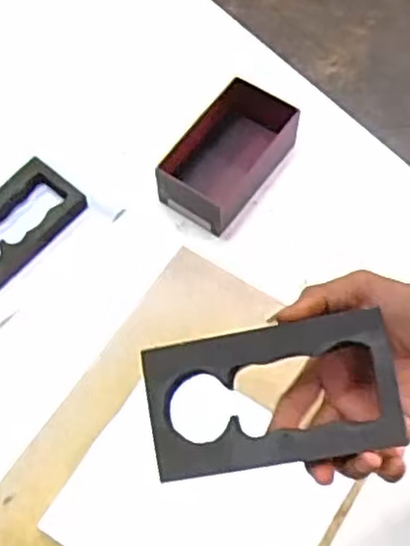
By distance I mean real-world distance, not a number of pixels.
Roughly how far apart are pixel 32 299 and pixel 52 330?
0.131 feet

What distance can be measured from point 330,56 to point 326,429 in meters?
1.700

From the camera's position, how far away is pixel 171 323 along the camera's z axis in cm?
71.9

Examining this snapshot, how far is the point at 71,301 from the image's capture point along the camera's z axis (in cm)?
77.1

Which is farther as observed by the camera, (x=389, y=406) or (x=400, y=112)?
(x=400, y=112)

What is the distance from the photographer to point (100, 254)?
0.789m

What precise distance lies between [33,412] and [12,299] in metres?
0.123

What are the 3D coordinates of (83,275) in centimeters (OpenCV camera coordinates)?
(-13.5, 0.4, 77.9)

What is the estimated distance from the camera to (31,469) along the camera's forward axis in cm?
65.8

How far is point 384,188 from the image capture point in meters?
0.789

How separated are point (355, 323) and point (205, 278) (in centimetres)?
34.7

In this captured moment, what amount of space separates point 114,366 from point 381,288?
339 mm

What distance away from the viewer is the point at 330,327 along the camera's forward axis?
41.0 cm

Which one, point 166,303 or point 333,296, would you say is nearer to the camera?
point 333,296

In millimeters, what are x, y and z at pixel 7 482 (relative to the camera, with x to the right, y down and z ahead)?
(-186, 197, 651)

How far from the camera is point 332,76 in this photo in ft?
6.235

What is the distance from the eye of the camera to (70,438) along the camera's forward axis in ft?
2.212

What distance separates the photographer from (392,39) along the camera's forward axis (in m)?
1.824

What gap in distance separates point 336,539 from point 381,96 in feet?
4.499

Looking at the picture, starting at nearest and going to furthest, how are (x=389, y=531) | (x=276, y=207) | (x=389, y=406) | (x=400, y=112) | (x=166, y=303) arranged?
(x=389, y=406)
(x=389, y=531)
(x=166, y=303)
(x=276, y=207)
(x=400, y=112)

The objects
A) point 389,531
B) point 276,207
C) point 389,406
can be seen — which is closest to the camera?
point 389,406

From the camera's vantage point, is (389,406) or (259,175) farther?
(259,175)

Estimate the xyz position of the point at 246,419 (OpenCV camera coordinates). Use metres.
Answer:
(0.040, 0.140, 0.664)
